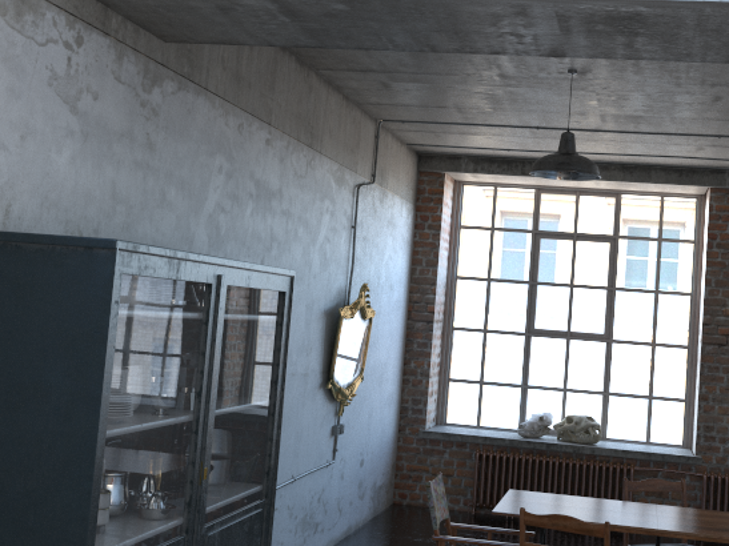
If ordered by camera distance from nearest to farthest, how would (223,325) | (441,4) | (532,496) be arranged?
(441,4) < (223,325) < (532,496)

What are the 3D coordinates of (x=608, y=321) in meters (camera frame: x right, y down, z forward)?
(2.81, 0.56, 13.52)

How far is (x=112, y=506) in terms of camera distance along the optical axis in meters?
4.75

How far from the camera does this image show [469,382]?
13832 mm

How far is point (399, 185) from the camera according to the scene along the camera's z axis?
40.4 feet

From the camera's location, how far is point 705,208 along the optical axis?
13222mm

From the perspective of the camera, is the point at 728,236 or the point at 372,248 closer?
the point at 372,248

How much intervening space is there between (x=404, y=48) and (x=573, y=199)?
811cm

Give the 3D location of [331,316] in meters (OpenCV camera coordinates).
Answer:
(-0.28, 0.36, 10.01)

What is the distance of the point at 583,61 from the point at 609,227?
5.88 m

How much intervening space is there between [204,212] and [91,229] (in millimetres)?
1433

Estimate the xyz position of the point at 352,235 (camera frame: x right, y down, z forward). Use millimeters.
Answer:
(-104, -340, 10525)

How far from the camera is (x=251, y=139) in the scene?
303 inches

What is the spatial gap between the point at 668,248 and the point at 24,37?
388 inches

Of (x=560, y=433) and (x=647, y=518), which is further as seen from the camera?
(x=560, y=433)

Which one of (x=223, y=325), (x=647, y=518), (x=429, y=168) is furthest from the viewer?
(x=429, y=168)

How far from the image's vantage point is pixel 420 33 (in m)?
5.54

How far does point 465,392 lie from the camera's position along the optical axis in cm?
1386

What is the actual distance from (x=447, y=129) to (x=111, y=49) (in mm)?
6082

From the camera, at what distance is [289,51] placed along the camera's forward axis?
27.4 feet

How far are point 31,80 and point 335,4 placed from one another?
132 centimetres

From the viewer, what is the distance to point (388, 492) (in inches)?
509
